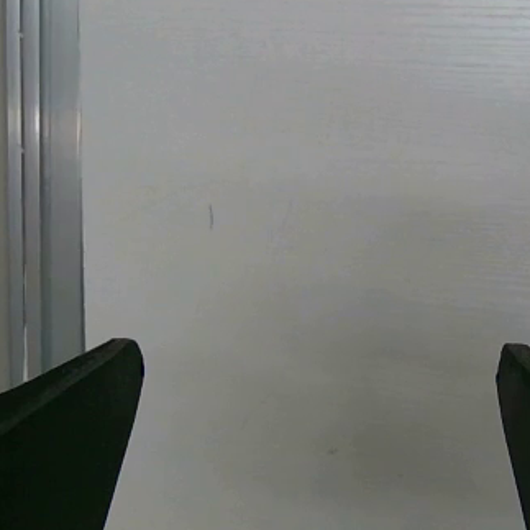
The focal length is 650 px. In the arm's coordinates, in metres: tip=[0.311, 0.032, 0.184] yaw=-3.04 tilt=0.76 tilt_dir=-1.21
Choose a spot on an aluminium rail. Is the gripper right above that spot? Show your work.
Aluminium rail: at (43, 130)
Going straight down, the gripper lands at: (414, 262)
Gap right in the picture ≈ -0.231 m
Gap up in the picture ≈ 0.071 m
Picture right, in the arm's axes = (cos(yaw), sin(yaw)) = (cos(-3.04), sin(-3.04)) = (-0.995, -0.101)
Picture up, in the arm's axes = (-sin(yaw), cos(yaw)) = (0.101, -0.995)
Move = gap right × picture right + gap up × picture up = -0.231 × (-0.995, -0.101) + 0.071 × (0.101, -0.995) = (0.237, -0.047) m
New position = tip + move = (0.311, 0.032) + (0.237, -0.047) = (0.548, -0.015) m
Length of the move = √(0.237² + (-0.047)²) = 0.242 m
Lined up (within 0.02 m)? 0.242 ≥ 0.02, so no
